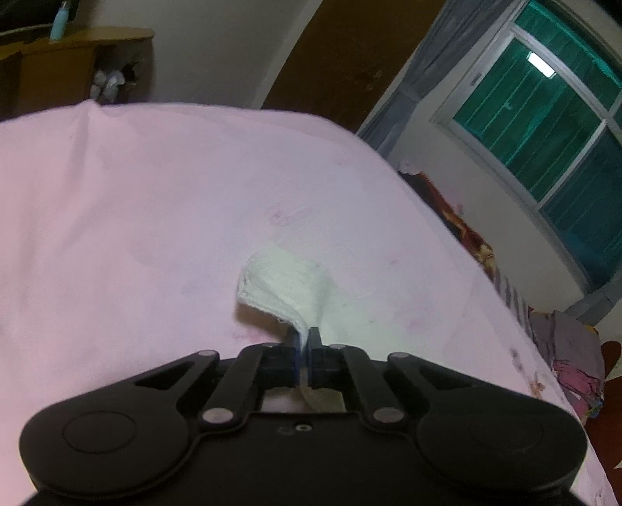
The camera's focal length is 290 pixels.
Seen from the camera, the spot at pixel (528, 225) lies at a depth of 142.1 centimetres.
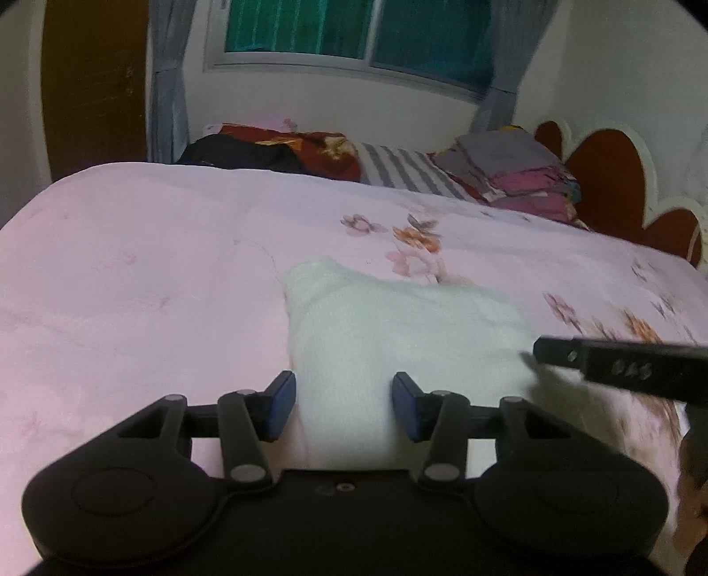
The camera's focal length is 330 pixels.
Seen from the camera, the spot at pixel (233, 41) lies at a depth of 131.0 centimetres.
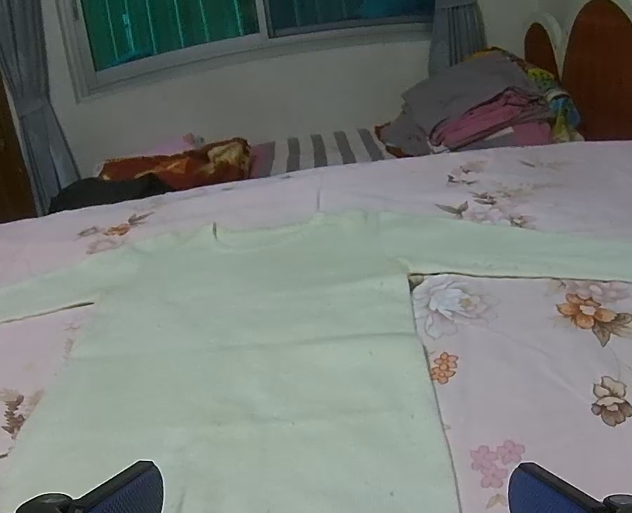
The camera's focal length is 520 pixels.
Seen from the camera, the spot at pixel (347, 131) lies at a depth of 232.0 centimetres.
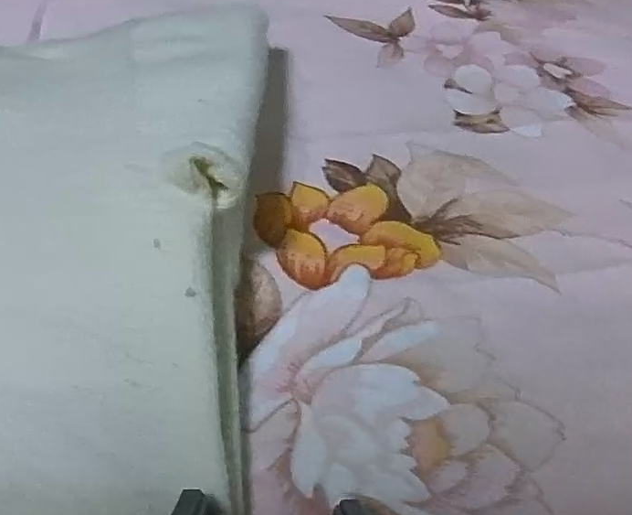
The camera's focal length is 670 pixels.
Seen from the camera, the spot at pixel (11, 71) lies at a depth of 26.9 centimetres.
